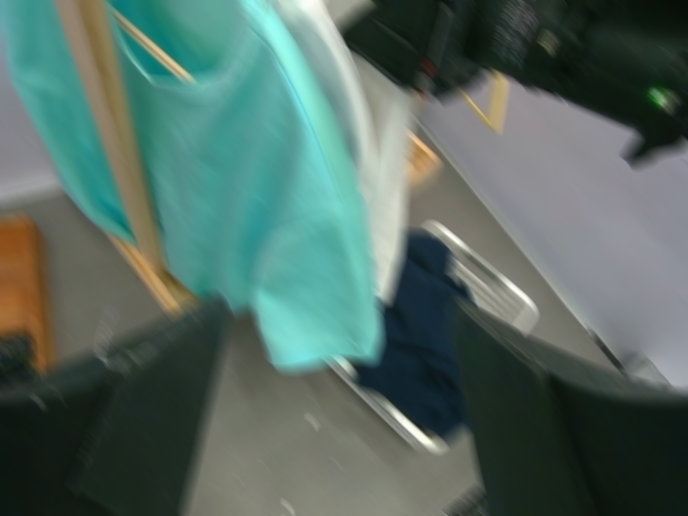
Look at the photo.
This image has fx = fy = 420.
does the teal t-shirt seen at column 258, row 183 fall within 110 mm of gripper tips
no
